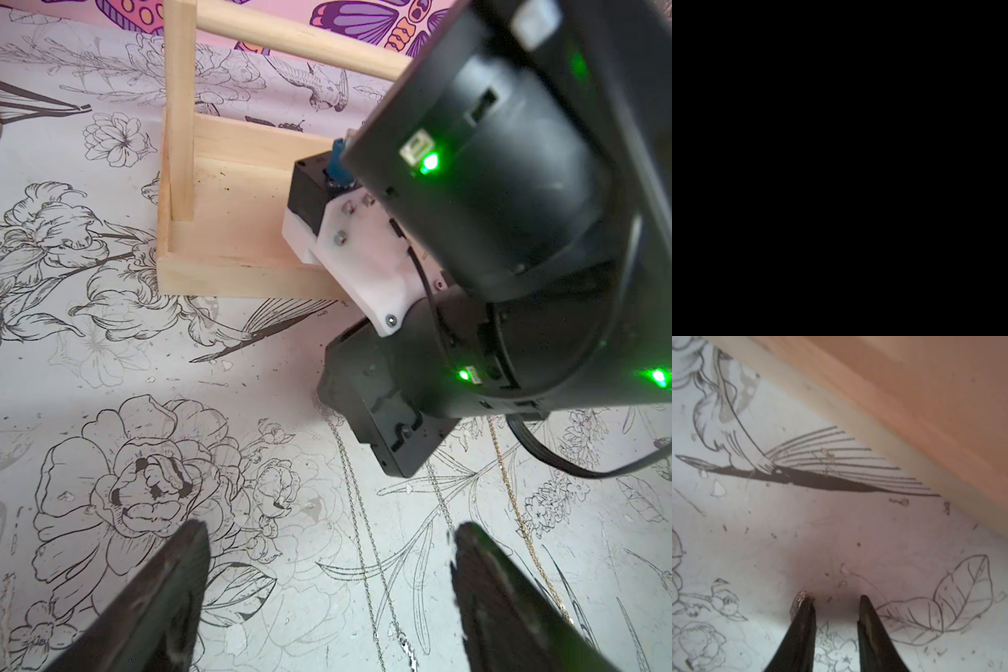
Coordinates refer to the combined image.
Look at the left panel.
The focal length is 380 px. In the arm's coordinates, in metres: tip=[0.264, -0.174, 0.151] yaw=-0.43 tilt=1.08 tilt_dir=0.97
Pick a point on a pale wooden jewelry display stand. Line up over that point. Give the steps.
Pale wooden jewelry display stand: pixel (232, 232)
Going straight down, the gripper lands at: (252, 571)
Offset right in the image ~ -0.045 m
Offset up in the image ~ 0.226 m
Image right, in the arm's axes = (cos(yaw), sin(yaw)) = (cos(-0.43), sin(-0.43)) = (0.909, -0.417)
Image up, in the arm's axes = (-sin(yaw), cos(yaw)) = (0.417, 0.909)
Move = offset right * image right + offset up * image up = -0.045 * (0.909, -0.417) + 0.226 * (0.417, 0.909) = (0.053, 0.224) m
Target = tip + move = (0.264, -0.174) + (0.053, 0.224) = (0.317, 0.050) m
Distance to move = sqrt(0.053**2 + 0.224**2) = 0.230 m
Lined up before the move (within 0.02 m)? 0.230 >= 0.02, so no
